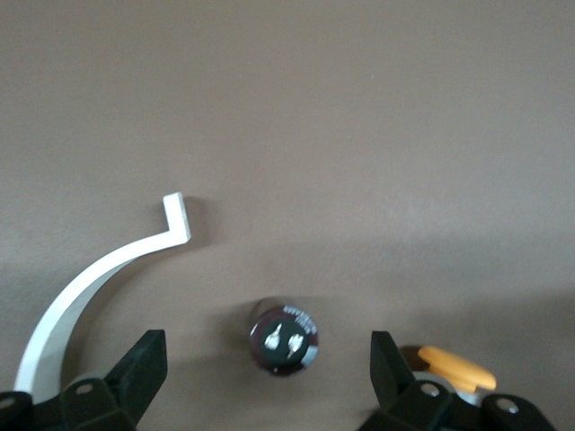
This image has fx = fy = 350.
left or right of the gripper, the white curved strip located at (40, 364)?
Left
